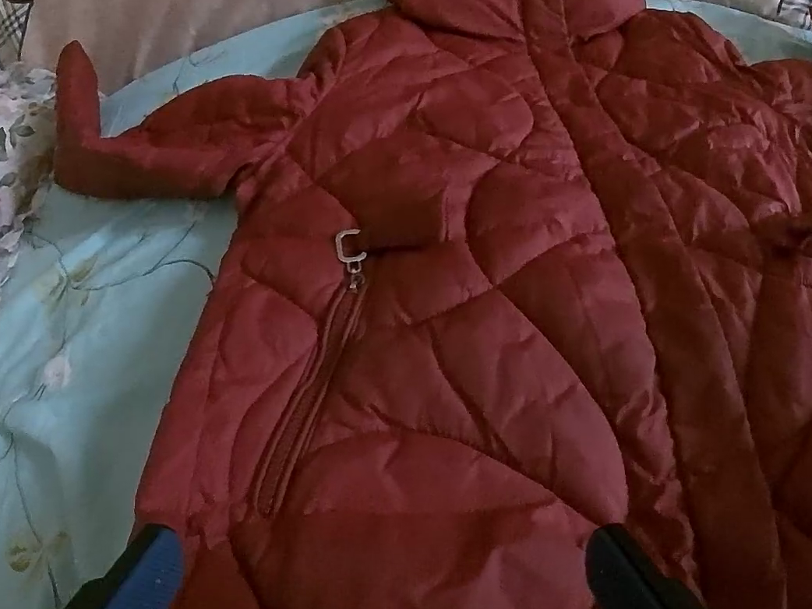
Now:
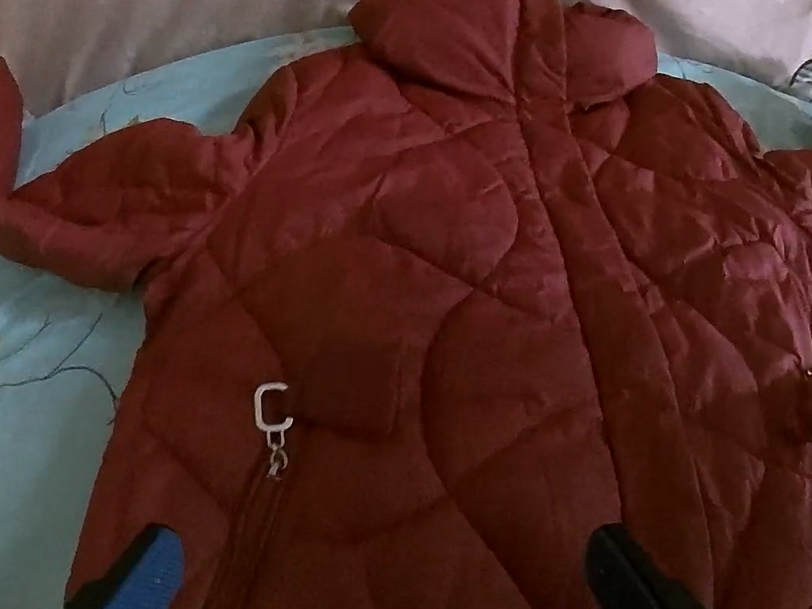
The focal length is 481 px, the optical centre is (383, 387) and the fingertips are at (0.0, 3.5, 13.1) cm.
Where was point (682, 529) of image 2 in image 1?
[693, 317]
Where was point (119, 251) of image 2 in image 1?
[213, 162]
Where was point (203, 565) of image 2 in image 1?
[297, 358]
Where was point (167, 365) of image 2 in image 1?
[261, 232]
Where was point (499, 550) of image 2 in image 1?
[540, 326]
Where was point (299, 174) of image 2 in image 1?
[356, 97]
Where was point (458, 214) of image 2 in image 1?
[483, 114]
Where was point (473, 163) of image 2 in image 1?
[493, 82]
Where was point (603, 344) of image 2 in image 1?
[610, 195]
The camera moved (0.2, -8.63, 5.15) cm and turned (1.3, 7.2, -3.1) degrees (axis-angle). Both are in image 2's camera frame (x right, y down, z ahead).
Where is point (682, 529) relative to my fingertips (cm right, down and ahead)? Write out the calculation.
Same point in image 1: (693, 317)
Lens distortion: too large to triangulate
Estimated depth ~ 17.4 cm
Right of the camera ~ 13.1 cm
Down from the camera ~ 6.2 cm
Offset = (right, down, depth) - fingertips = (13.1, 6.2, 17.4) - (0.0, 3.5, 13.1) = (13.1, 2.7, 4.3) cm
Is that point where the fingertips would close? no
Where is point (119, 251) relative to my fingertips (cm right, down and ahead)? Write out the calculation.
Same point in image 1: (213, 162)
Lens distortion: too large to triangulate
Estimated depth ~ 24.8 cm
Right of the camera ~ -15.8 cm
Down from the camera ~ -8.2 cm
Offset = (right, down, depth) - fingertips = (-15.8, -8.2, 24.8) - (0.0, 3.5, 13.1) = (-15.8, -11.7, 11.7) cm
Is that point where the fingertips would close? no
